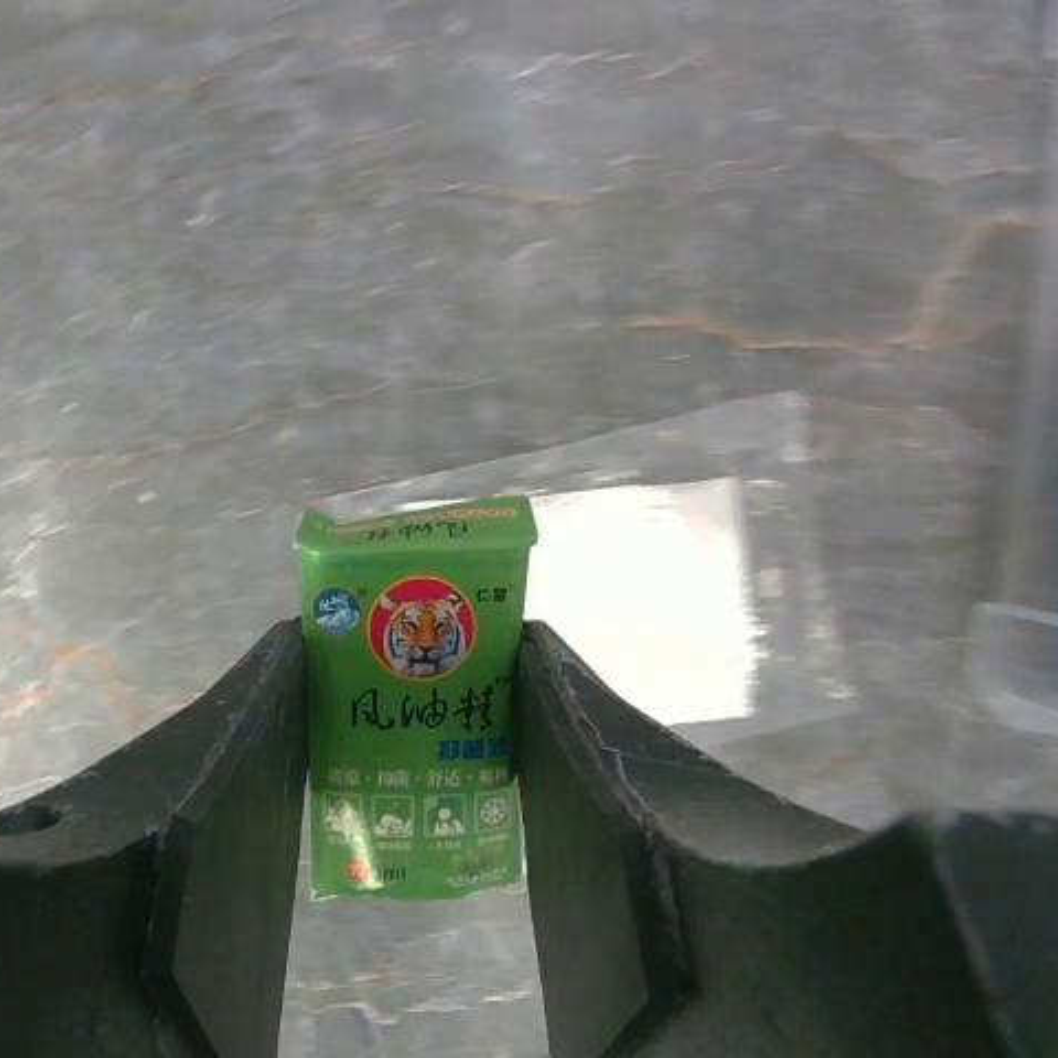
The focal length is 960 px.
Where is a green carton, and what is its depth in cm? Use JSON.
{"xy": [415, 578], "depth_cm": 13.3}
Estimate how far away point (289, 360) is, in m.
0.241
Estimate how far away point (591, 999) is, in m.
0.078
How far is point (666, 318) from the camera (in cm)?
24.6
